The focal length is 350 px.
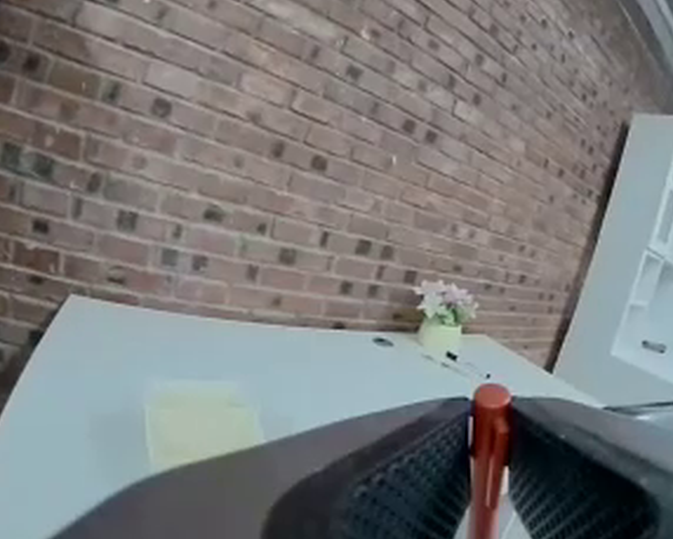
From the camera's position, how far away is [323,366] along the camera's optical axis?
2.608 ft

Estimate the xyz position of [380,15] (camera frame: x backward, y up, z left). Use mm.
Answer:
(-777, 631, -60)

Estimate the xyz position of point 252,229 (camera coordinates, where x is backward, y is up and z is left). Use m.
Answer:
(-0.862, 0.088, 0.192)

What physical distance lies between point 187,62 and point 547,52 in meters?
1.13

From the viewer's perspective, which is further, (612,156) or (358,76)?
(612,156)

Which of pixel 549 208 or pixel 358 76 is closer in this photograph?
pixel 358 76

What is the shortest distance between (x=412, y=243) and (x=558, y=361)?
101.7 centimetres

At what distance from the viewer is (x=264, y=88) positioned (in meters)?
0.77

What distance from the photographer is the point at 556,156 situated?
113.7cm

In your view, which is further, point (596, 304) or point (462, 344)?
point (596, 304)

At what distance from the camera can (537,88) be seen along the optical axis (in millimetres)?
1002

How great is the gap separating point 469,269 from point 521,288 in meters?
0.32

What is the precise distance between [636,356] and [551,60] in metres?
1.37

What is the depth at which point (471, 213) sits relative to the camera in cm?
107.1

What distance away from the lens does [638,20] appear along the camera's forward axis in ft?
3.53

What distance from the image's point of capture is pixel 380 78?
2.747 feet

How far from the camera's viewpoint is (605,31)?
102.7cm
